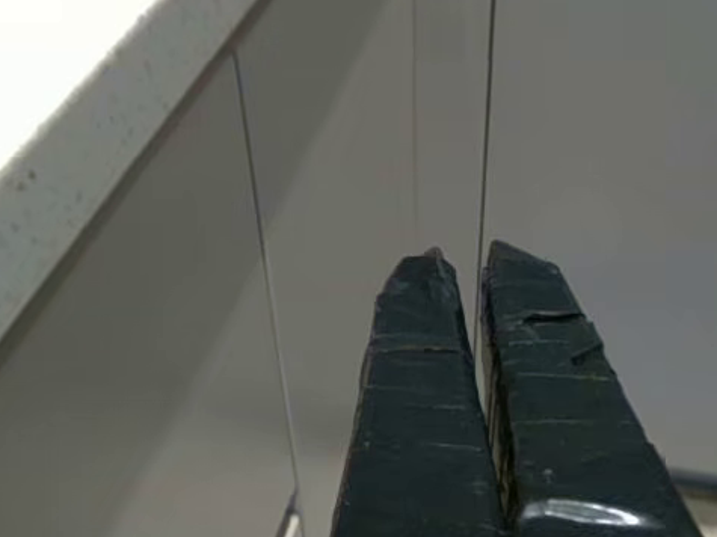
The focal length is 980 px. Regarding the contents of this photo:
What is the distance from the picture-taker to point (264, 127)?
0.49 m

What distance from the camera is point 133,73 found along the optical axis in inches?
12.17

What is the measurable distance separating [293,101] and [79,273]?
0.734 ft

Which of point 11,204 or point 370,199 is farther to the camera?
point 370,199

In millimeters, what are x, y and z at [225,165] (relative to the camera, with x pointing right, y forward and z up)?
(-61, 446, 46)

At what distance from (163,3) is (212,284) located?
15.9 centimetres

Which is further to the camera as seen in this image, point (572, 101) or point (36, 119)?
point (572, 101)

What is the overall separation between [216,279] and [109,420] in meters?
0.11

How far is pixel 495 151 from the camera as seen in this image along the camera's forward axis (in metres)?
0.88

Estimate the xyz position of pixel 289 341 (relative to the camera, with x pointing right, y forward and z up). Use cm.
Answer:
(-4.3, 58.3, -4.4)

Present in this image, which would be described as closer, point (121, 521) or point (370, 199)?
point (121, 521)

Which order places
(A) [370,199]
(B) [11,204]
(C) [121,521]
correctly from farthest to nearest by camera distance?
1. (A) [370,199]
2. (C) [121,521]
3. (B) [11,204]

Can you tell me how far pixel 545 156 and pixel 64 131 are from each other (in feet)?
2.11

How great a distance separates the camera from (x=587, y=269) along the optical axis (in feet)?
3.06

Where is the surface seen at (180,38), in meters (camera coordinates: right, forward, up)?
(-0.061, 0.340, 0.078)

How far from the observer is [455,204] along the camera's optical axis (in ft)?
3.03

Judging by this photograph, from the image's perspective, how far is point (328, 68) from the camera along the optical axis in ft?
1.88

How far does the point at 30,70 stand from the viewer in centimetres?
28.5

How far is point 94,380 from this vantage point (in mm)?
348

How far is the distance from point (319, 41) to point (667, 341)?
1.843ft

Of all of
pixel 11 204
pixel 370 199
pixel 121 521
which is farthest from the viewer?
pixel 370 199

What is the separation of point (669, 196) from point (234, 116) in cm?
52.5

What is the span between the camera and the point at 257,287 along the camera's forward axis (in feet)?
1.70
